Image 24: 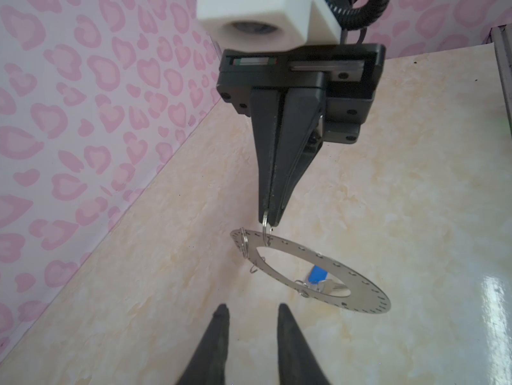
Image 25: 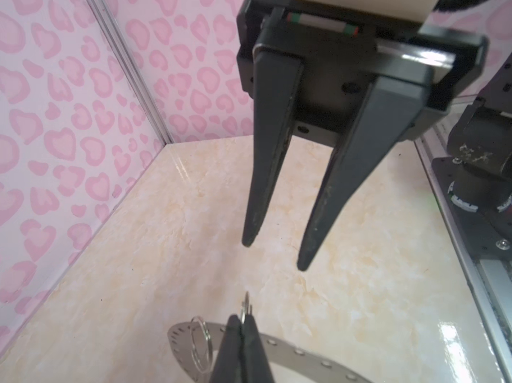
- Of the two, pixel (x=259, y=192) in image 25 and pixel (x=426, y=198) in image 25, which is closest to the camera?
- pixel (x=259, y=192) in image 25
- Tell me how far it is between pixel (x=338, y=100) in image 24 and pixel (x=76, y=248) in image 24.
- about 24.6 inches
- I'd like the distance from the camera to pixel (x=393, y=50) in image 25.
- about 3.9 inches
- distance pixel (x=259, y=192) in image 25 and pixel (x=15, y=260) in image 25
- about 23.5 inches
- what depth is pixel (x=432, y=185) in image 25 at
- about 17.6 inches
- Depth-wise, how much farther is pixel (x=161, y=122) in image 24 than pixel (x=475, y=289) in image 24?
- about 16.0 inches
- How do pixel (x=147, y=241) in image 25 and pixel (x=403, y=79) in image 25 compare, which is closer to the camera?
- pixel (x=403, y=79) in image 25
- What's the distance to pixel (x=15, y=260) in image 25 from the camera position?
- about 17.5 inches
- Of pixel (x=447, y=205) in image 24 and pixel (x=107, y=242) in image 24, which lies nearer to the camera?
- pixel (x=447, y=205) in image 24
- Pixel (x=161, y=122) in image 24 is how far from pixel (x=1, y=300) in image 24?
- about 20.0 inches
